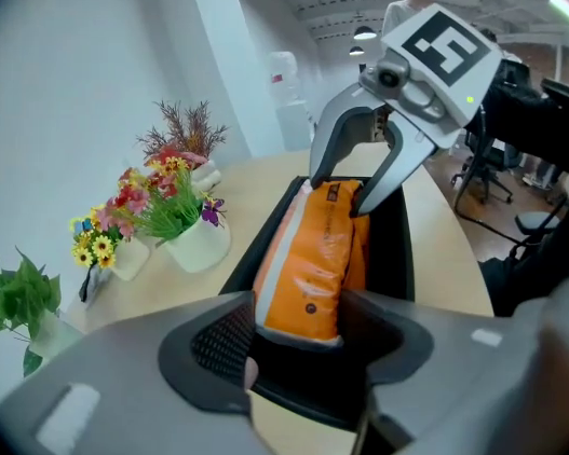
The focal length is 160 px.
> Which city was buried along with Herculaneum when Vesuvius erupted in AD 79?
Pompeii.
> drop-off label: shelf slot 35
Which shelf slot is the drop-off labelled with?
The drop-off is labelled shelf slot 35.
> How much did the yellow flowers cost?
Can't tell from the photo.
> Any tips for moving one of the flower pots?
Grip it by the white pot rather than the flowers, and keep it upright.
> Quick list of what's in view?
Gripper jaws, orange package, black tray, potted plants, table, water dispenser, office chairs, hanging lamps.
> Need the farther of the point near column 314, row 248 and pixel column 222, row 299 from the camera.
point near column 314, row 248
